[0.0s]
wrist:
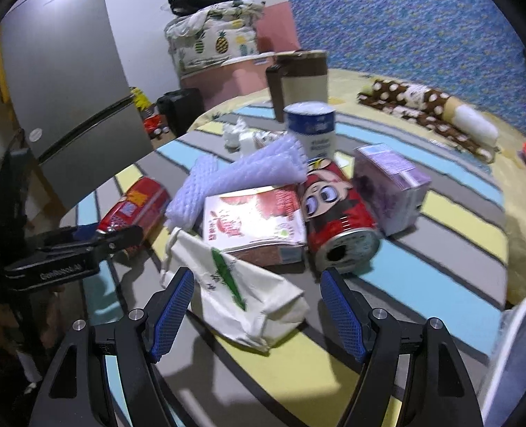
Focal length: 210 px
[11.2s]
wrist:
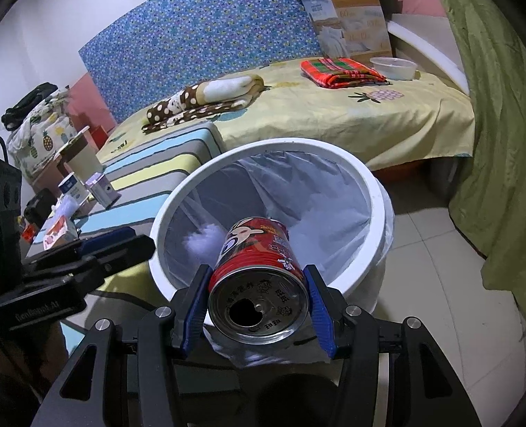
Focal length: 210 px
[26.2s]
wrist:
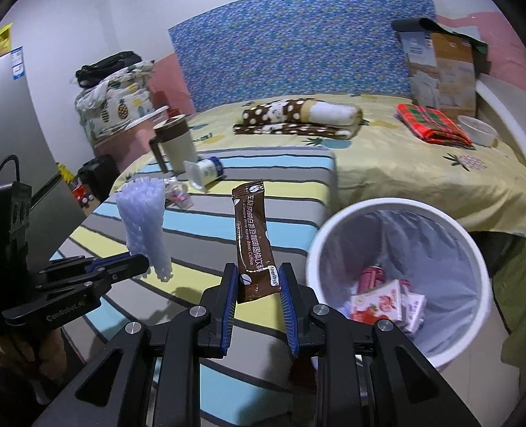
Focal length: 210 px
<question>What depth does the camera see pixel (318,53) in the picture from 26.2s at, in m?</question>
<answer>About 1.065 metres.</answer>
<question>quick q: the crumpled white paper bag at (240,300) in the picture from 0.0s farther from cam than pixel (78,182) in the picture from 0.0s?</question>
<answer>No.</answer>
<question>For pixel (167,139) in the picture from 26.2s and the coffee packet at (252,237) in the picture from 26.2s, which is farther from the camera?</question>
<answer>Pixel (167,139) in the picture from 26.2s.</answer>
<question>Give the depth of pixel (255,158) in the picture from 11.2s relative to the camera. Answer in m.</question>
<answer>About 0.297 metres.</answer>
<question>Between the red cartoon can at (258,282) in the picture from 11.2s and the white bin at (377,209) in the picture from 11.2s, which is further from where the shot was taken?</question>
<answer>The white bin.</answer>
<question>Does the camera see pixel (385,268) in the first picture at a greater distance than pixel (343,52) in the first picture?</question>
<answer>No.</answer>
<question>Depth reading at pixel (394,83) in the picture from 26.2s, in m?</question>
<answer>About 1.020 metres.</answer>
